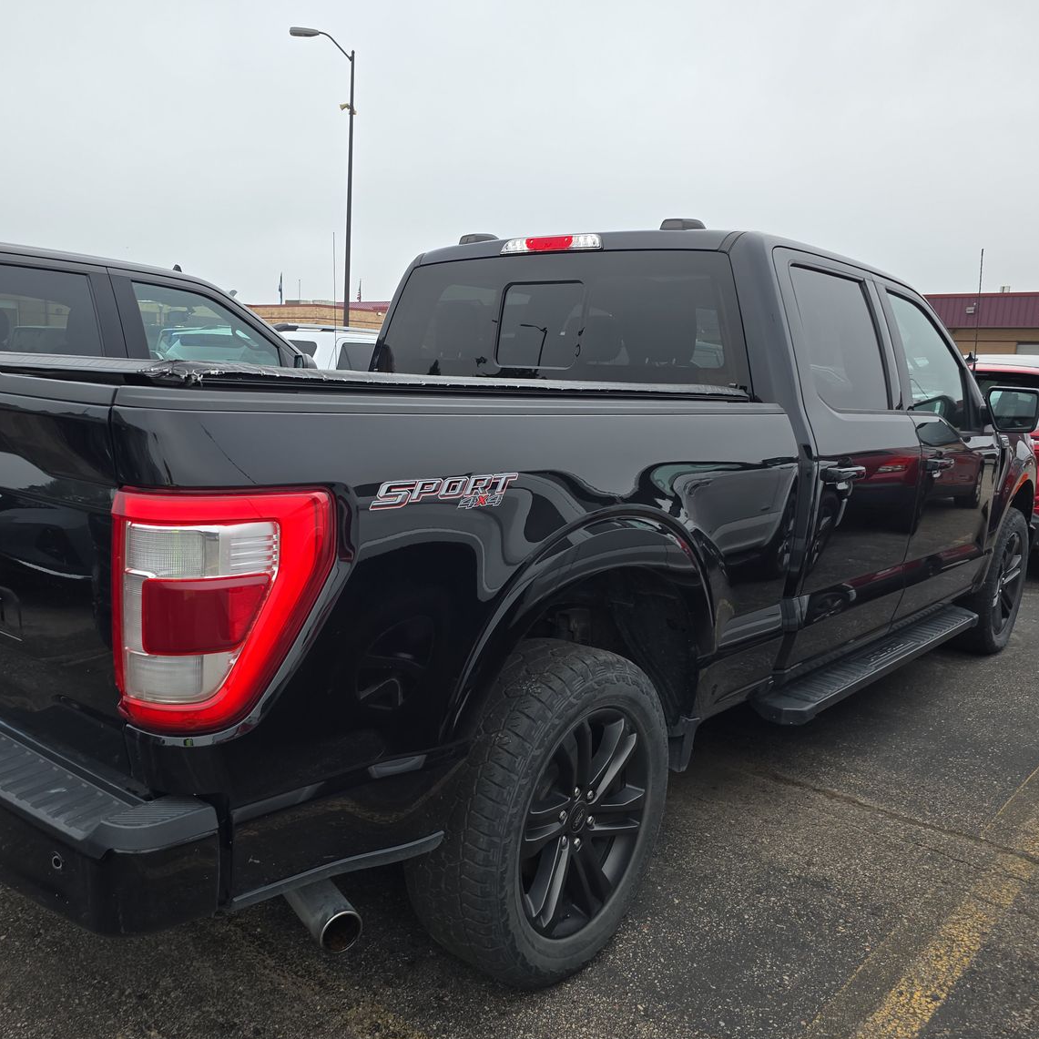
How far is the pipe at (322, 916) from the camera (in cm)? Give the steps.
Edge pixels: (302, 885), (348, 949)
Physical size ≈ 15.6 cm
Size in pixels = √((348 − 302)² + (949 − 885)²) = 79 px
Focal length ≈ 970 px
Depth = focal length × physical size ÷ size in pixels = 970 × 15.6 ÷ 79 = 191.5 cm
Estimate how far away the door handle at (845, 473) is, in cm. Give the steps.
Edge pixels: (819, 474), (865, 474)
Physical size ≈ 14.4 cm
Size in pixels = 865 − 819 = 46 px
Depth = focal length × physical size ÷ size in pixels = 970 × 14.4 ÷ 46 = 303.7 cm
